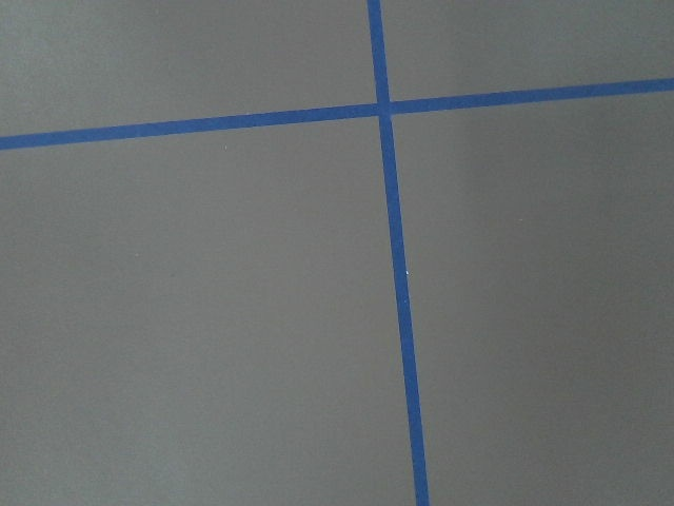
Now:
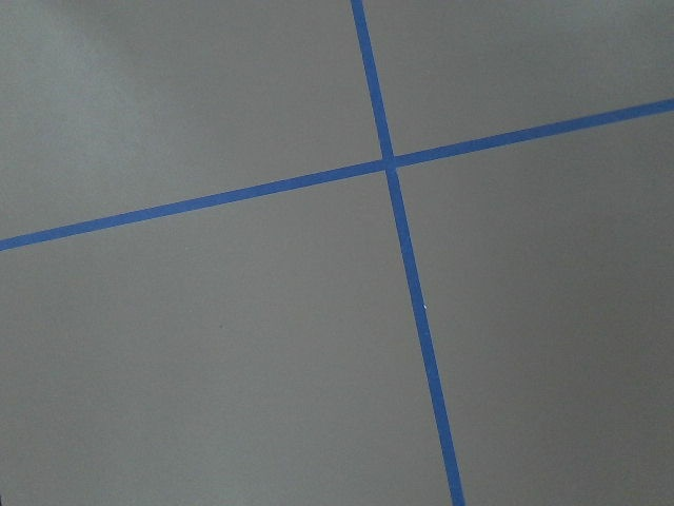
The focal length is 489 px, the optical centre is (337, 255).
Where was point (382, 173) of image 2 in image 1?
[375, 118]
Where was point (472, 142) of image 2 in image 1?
[473, 97]
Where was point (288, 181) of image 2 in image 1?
[269, 115]
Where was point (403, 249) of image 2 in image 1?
[389, 204]
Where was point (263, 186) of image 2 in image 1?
[241, 117]
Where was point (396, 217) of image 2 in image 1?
[385, 169]
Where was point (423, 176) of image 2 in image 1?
[418, 127]
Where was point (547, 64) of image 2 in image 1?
[558, 23]
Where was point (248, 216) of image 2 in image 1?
[220, 150]
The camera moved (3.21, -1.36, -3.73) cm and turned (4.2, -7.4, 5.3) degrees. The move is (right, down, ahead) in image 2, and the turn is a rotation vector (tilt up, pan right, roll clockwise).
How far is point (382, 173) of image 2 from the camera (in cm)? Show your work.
In image 1: (375, 118)
Lens distortion: small
Corrected for the turn = (375, 118) rotated by (-4.2, 7.4, -5.3) degrees = (427, 148)
Parallax in x = 427 − 382 = 45 px
Pixels from centre = 427 − 337 = 90 px
Depth = (focal length × move right − pixels from centre × move ahead) / parallax = (489 × 3.21 − 90 × (-3.73)) / 45 = (1569.69 − (-335.7)) / 45 = 1905.39 / 45 = 42.3 cm
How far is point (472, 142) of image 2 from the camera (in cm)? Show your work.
In image 1: (473, 97)
Lens distortion: small
Corrected for the turn = (473, 97) rotated by (-4.2, 7.4, -5.3) degrees = (526, 115)
Parallax in x = 526 − 472 = 54 px
Pixels from centre = 526 − 337 = 189 px
Depth = (focal length × move right − pixels from centre × move ahead) / parallax = (489 × 3.21 − 189 × (-3.73)) / 54 = (1569.69 − (-704.97)) / 54 = 2274.66 / 54 = 42.1 cm
